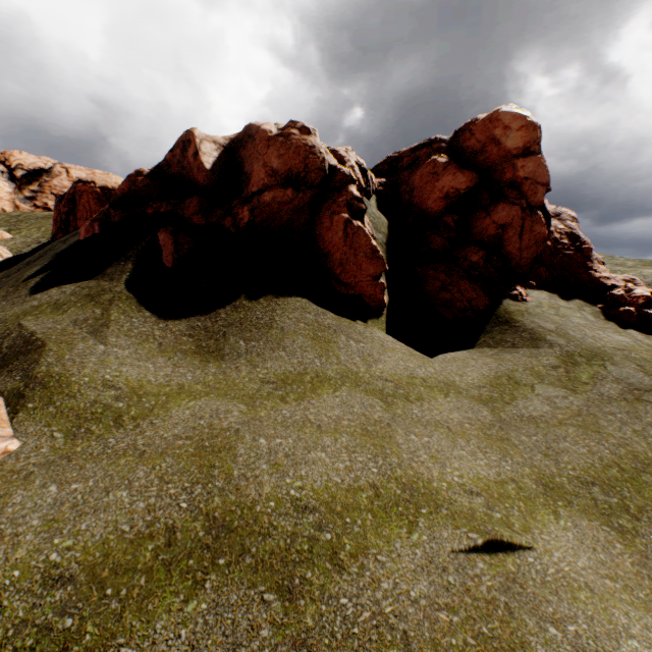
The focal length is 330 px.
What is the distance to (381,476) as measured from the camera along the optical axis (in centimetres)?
552

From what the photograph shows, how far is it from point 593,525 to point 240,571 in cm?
621

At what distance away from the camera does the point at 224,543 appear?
4.30 metres

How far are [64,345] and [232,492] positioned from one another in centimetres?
508

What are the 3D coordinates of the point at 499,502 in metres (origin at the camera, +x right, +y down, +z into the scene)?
(3.07, 3.12, 5.76)

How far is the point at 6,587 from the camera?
371cm

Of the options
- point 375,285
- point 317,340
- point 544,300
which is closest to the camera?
point 317,340

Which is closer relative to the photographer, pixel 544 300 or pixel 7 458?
pixel 7 458

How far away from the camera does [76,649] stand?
3.41m

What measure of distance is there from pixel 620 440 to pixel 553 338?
4305mm

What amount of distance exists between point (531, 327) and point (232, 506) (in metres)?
12.0

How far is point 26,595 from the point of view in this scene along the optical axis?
12.1 ft

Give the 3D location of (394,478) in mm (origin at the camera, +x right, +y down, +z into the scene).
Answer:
(1170, 2591, 5547)

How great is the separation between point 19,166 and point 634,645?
6580 cm

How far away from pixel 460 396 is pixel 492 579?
465 centimetres

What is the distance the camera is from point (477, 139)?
1560 cm

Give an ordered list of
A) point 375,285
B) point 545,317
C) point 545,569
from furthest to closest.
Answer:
point 545,317 → point 375,285 → point 545,569

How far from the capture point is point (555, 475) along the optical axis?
6836 millimetres

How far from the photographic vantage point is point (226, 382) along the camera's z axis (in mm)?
7266

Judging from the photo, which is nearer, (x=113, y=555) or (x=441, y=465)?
(x=113, y=555)

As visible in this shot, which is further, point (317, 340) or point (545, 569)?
point (317, 340)

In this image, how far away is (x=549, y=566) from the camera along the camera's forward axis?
488 centimetres

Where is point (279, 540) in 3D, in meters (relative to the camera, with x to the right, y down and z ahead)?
(-0.62, 2.87, 4.36)
